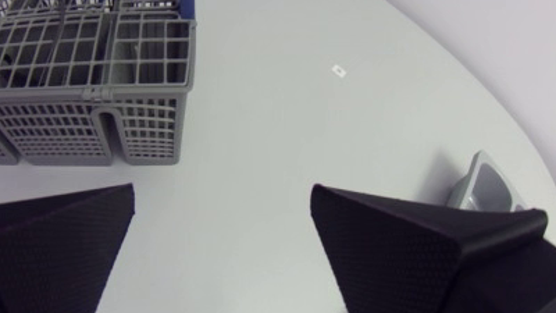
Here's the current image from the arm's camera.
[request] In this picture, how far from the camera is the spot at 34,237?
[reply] About 4.5 centimetres.
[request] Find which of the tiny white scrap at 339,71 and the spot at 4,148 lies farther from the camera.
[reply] The tiny white scrap at 339,71.
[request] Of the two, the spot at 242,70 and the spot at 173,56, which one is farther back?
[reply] The spot at 242,70.
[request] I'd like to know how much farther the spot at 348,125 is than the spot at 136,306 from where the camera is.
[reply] About 14.5 centimetres.
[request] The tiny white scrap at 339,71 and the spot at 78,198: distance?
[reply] About 37.7 centimetres.
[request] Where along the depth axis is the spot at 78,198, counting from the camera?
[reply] About 6.7 centimetres.
